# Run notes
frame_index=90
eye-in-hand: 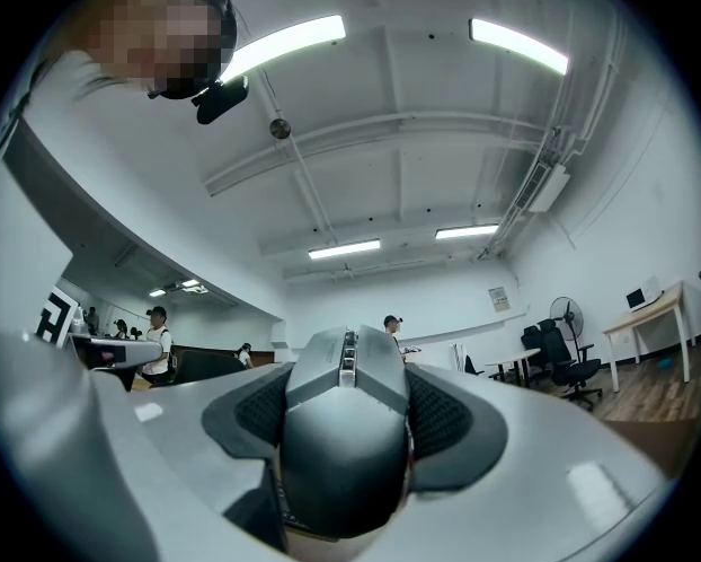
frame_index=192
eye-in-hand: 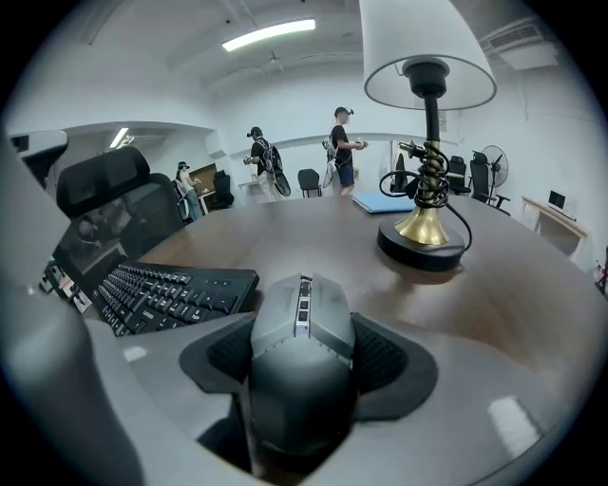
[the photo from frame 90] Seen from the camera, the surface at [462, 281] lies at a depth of 377 centimetres.
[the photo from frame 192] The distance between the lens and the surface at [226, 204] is 327 centimetres.
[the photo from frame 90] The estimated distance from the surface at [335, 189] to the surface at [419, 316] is 313 centimetres.
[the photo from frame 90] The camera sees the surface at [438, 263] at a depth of 406 centimetres.
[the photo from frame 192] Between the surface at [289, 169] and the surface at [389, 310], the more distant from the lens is the surface at [289, 169].
